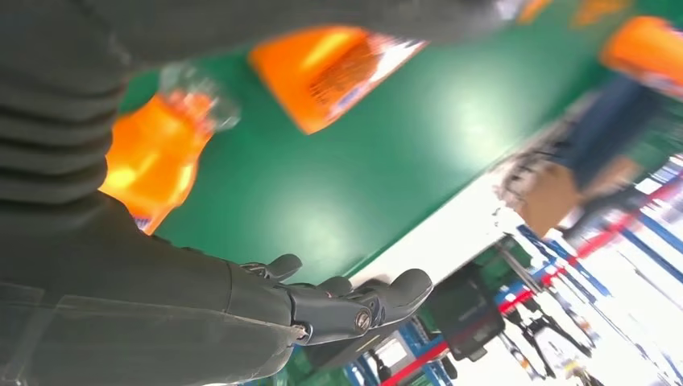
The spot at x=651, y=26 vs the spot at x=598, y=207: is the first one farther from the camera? No.
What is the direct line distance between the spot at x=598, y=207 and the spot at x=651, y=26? Best guess: 0.445 metres.
